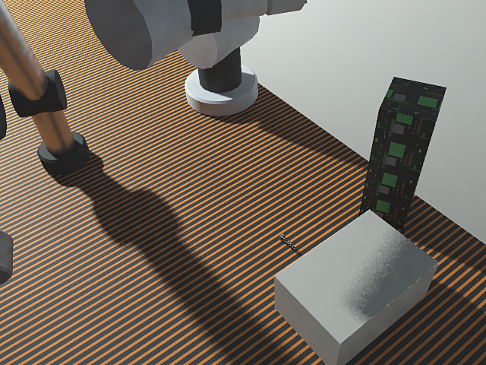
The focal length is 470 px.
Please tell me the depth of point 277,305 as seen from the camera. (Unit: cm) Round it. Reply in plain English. Somewhere near 60 centimeters.
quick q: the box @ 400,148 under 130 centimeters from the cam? yes
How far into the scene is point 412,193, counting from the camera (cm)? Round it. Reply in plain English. 64 centimeters or so.
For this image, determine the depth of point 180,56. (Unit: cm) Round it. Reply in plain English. About 106 centimeters from the camera.
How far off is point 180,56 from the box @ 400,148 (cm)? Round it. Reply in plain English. I get 62 centimeters.
